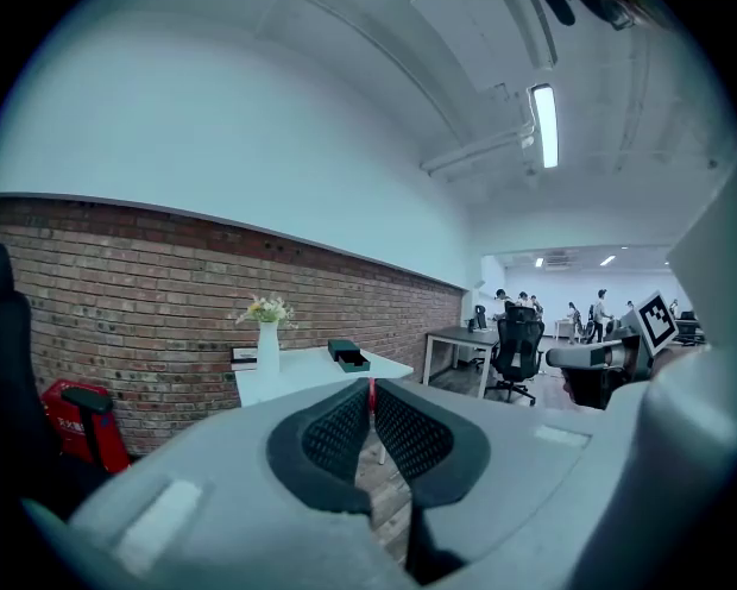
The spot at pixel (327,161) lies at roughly one hundred four centimetres from the camera.
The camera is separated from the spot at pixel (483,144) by one hundred thirty-eight centimetres.
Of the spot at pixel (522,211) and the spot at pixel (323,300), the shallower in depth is the spot at pixel (323,300).
